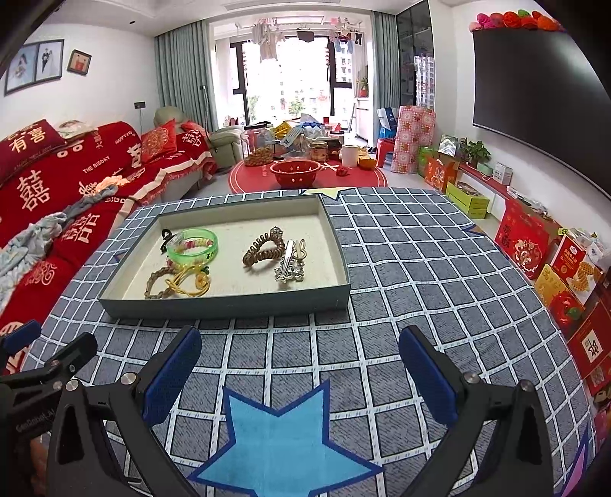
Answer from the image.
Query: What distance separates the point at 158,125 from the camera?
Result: 191.4 cm.
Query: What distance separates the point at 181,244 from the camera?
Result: 31.2 cm.
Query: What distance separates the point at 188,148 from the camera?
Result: 175.5 cm.
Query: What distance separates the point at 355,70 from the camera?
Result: 322.1 cm.
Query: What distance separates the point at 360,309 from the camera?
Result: 22.6 cm.
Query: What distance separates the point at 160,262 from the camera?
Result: 29.9 cm.
